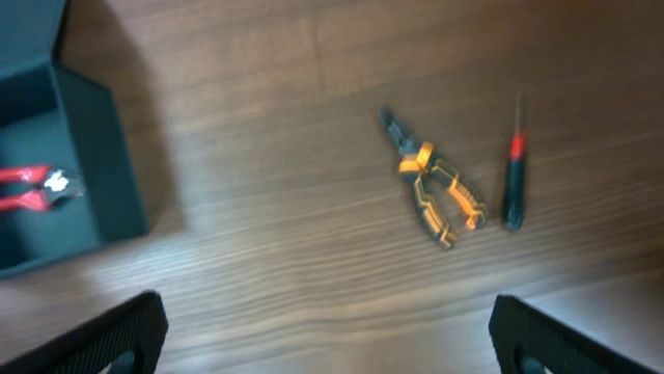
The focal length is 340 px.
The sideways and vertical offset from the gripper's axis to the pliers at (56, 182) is 306 mm to the left and 79 mm down.
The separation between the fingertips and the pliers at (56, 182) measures 413 mm.
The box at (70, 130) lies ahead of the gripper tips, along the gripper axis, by 227 mm.
